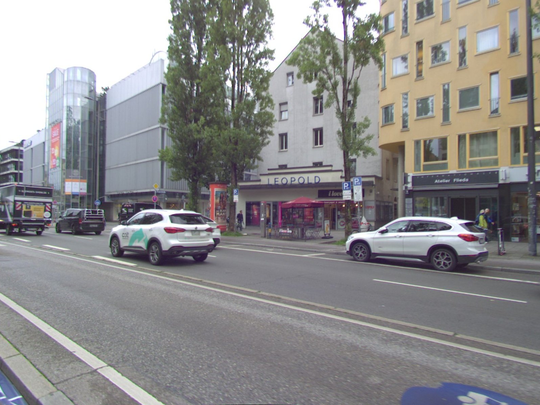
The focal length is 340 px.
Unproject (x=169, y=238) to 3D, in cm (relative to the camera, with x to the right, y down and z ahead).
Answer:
(-282, 99, 931)

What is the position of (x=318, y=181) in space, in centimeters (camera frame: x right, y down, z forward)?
(436, -184, 3088)

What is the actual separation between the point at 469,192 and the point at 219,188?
54.5ft

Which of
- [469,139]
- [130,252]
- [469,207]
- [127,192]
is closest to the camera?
[130,252]

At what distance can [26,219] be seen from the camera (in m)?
20.1

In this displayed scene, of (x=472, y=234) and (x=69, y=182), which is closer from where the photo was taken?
(x=472, y=234)

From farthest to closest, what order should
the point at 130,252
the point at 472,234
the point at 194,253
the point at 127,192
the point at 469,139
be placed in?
1. the point at 127,192
2. the point at 469,139
3. the point at 130,252
4. the point at 472,234
5. the point at 194,253

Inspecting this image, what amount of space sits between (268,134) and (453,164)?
11.8 m

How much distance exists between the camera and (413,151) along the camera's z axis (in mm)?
22121

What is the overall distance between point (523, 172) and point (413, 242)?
1181 cm

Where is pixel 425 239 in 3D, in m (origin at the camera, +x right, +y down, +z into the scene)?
(4.78, 1.10, 10.60)

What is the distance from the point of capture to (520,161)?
18505 mm

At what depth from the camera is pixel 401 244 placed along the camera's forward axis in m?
11.1

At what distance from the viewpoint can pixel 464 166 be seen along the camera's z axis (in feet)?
67.4

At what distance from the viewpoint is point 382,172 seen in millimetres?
30994

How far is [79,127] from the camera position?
50.2 m

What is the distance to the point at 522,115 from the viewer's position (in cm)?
1844

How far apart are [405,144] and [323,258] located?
14.5 meters

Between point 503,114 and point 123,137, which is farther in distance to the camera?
point 123,137

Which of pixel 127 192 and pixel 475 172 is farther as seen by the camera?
pixel 127 192

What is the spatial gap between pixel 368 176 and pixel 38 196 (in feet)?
80.0

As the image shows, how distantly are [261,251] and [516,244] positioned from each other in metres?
12.2

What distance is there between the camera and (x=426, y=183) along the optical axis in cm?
2153
